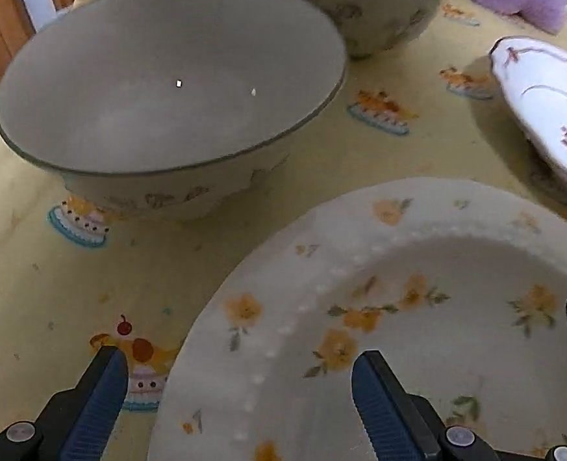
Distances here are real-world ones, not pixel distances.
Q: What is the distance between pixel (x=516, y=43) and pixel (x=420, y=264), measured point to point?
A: 210 mm.
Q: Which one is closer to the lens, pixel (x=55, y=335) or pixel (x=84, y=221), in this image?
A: Pixel (x=55, y=335).
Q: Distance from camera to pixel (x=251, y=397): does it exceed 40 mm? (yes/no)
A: Yes.
